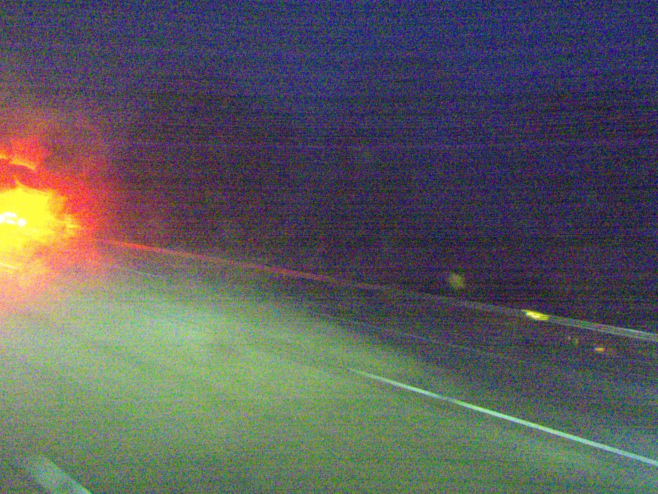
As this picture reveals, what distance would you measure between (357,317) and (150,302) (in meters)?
5.21

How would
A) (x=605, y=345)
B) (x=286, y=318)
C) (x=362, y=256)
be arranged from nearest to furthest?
(x=286, y=318) < (x=605, y=345) < (x=362, y=256)

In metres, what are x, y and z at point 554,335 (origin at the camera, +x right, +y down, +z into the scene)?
(9.20, 3.47, 15.99)

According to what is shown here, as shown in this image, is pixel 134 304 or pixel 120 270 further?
pixel 120 270

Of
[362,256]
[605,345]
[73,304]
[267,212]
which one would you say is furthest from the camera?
[267,212]

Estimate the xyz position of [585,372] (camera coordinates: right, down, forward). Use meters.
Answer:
(5.07, 2.38, 7.68)

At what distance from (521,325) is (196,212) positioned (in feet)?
137

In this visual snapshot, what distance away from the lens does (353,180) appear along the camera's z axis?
27111mm

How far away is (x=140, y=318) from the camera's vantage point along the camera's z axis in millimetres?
7536

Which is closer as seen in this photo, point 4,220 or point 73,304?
point 73,304

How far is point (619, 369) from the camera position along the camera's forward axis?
8.78 metres

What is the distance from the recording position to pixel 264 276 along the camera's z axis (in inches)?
1011

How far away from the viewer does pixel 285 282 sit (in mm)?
24783

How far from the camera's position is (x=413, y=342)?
856 cm

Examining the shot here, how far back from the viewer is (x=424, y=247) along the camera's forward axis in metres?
35.0

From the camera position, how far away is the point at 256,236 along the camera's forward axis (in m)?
37.8

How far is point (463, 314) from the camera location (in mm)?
18667

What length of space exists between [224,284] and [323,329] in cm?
867

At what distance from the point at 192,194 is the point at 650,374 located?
48.4 metres

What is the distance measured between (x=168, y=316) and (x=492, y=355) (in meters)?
6.51

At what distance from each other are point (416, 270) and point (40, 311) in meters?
30.5

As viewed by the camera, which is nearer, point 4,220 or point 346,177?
point 346,177

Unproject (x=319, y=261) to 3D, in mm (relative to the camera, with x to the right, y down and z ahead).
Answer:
(-780, 1138, 34032)
